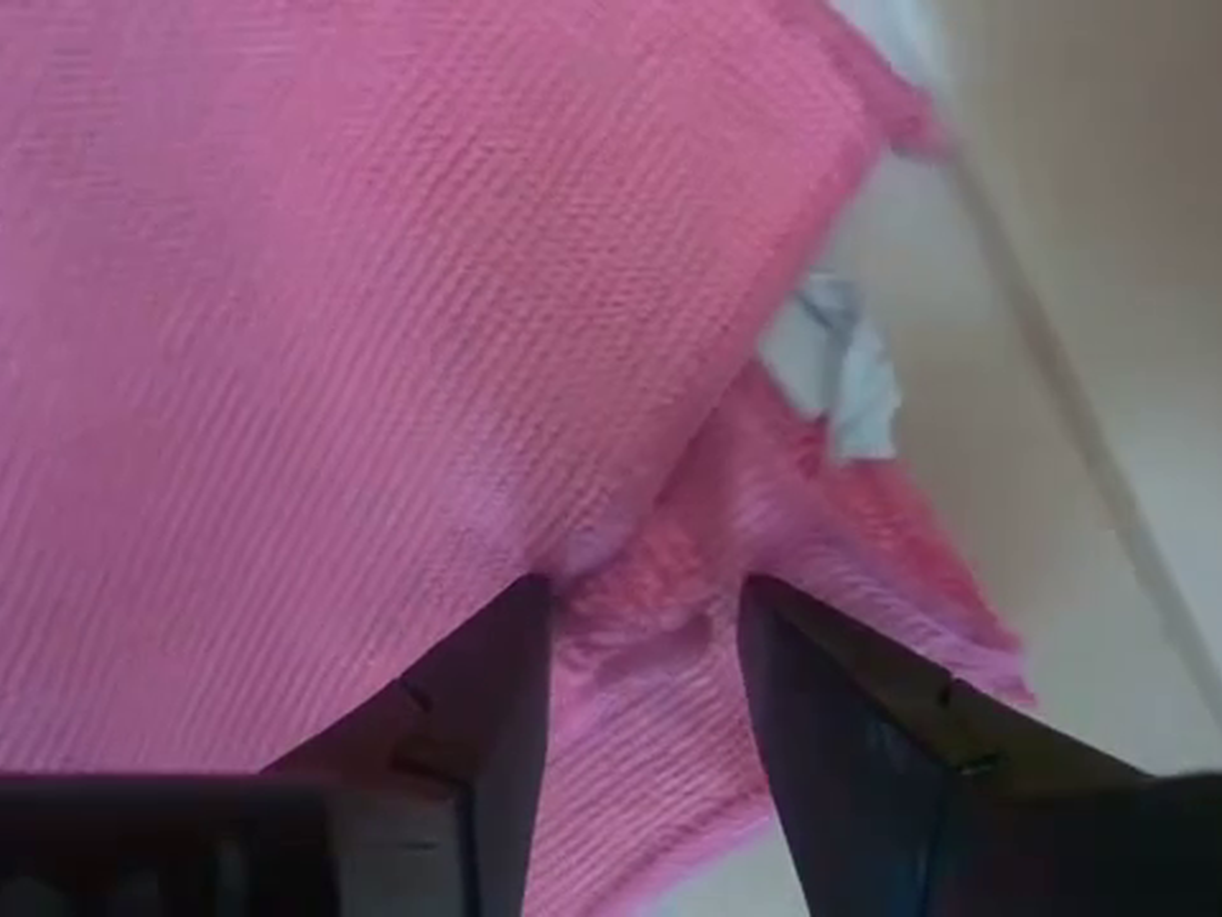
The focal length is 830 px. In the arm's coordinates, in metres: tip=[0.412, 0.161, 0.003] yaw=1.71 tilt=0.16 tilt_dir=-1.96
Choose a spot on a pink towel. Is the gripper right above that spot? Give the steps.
Pink towel: pixel (210, 281)
Going straight down, the gripper lands at: (648, 596)
Offset right in the image ~ -0.058 m
Offset up in the image ~ 0.041 m
Image right, in the arm's axes = (cos(yaw), sin(yaw)) = (cos(1.71), sin(1.71)) = (-0.139, 0.990)
Image up, in the arm's axes = (-sin(yaw), cos(yaw)) = (-0.990, -0.139)
Move = offset right * image right + offset up * image up = -0.058 * (-0.139, 0.990) + 0.041 * (-0.990, -0.139) = (-0.033, -0.063) m
Target = tip + move = (0.412, 0.161) + (-0.033, -0.063) = (0.379, 0.098) m
Length of the move = sqrt((-0.033)**2 + (-0.063)**2) = 0.071 m
Lined up (within 0.02 m)? 0.071 >= 0.02, so no
